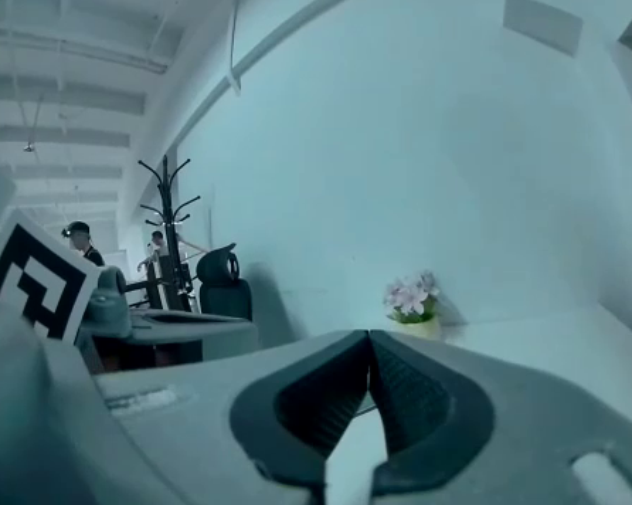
Which one is more in the foreground, point column 207, row 351 or point column 556, row 141? Answer in a sentence. Point column 207, row 351 is in front.
Which one is more in the foreground, point column 189, row 155 or point column 469, row 239? Answer in a sentence. Point column 469, row 239 is in front.
Which one is more in the foreground, point column 539, row 170 or point column 218, row 121? Answer in a sentence. Point column 539, row 170 is in front.
What distance is point column 218, row 60 from the camera at? Tell me briefly. Close to 113.9 cm.
How far is point column 556, row 141 away from point column 469, row 239? Tell me briefly. Looks like 38.2 cm.
Point column 218, row 60 to point column 189, row 155, how far? Tell me briefly. Roughly 77.6 cm.
